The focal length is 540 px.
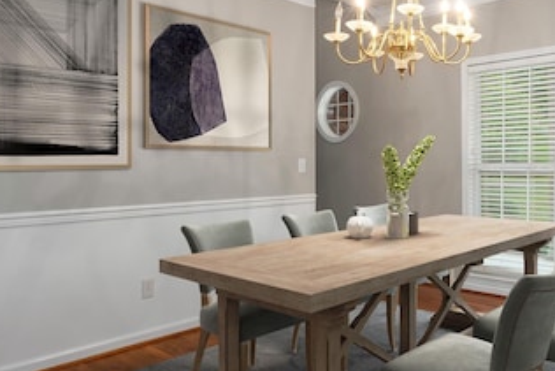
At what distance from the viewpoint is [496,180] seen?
4.55 m

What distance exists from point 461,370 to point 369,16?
4227mm

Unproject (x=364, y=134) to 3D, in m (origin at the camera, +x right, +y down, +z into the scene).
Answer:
(0.93, -0.54, 5.64)

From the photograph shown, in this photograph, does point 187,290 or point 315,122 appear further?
point 315,122

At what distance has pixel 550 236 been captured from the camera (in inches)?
118

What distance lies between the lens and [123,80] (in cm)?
370

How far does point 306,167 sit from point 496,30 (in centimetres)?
205

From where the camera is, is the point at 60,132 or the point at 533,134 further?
the point at 533,134

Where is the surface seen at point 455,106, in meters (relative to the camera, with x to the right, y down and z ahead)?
(1.64, -0.73, 4.77)

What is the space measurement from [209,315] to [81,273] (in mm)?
1165

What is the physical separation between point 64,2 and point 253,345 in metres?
2.33

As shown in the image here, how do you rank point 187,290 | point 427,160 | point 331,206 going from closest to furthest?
point 187,290 < point 427,160 < point 331,206

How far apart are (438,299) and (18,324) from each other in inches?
118

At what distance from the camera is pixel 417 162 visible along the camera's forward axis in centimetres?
271

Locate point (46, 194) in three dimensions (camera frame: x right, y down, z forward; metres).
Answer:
(-1.31, 0.04, 3.47)

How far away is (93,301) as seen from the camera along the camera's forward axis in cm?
368

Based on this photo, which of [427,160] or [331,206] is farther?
[331,206]

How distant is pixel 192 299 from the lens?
13.6 ft

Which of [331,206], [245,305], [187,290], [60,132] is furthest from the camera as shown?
[331,206]

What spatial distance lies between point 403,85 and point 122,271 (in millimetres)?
3069

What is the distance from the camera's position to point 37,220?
3.43 meters

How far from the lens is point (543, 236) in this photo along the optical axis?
9.65 ft

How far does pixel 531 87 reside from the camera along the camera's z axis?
424cm
